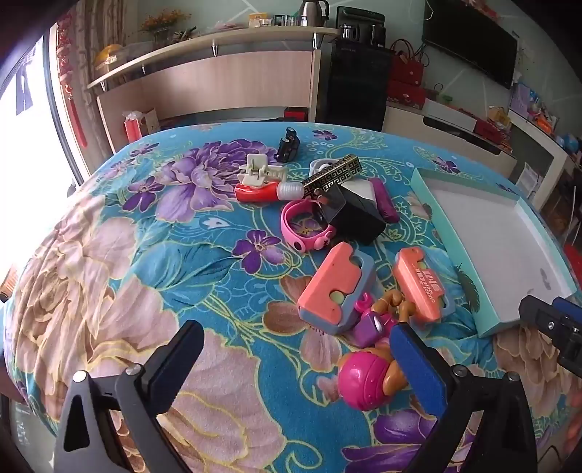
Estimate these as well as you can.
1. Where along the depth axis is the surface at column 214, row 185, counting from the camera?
26.0 cm.
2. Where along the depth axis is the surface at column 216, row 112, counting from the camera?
137.3 cm.
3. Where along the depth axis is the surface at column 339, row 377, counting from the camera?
11.7 cm.
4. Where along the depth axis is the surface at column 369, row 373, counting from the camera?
10.4 cm.
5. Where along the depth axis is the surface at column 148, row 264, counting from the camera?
17.9 cm.
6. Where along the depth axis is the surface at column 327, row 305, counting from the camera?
14.6 cm.
